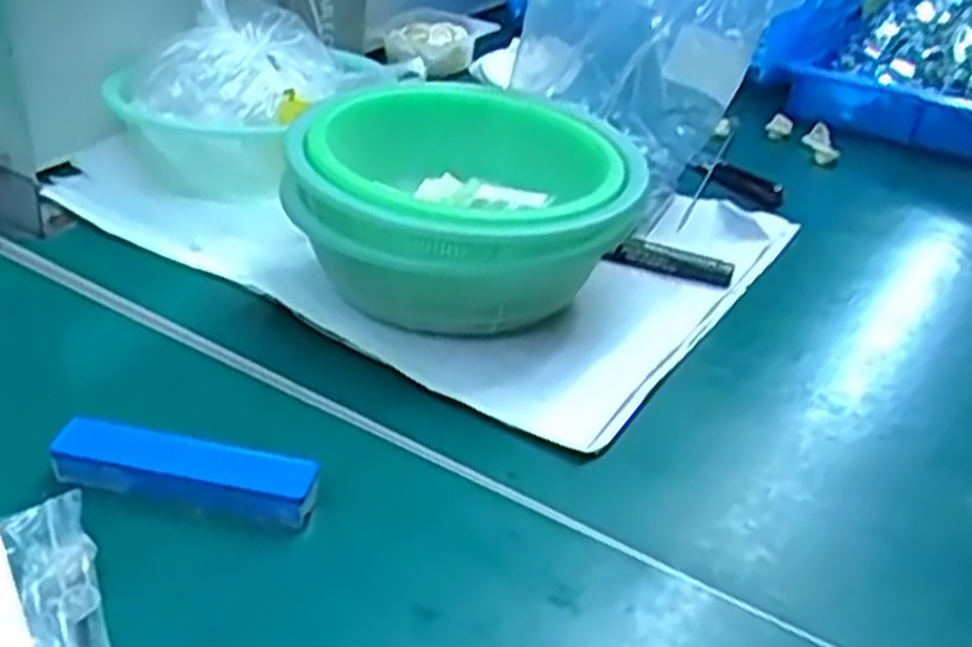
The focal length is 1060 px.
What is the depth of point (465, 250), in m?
0.543
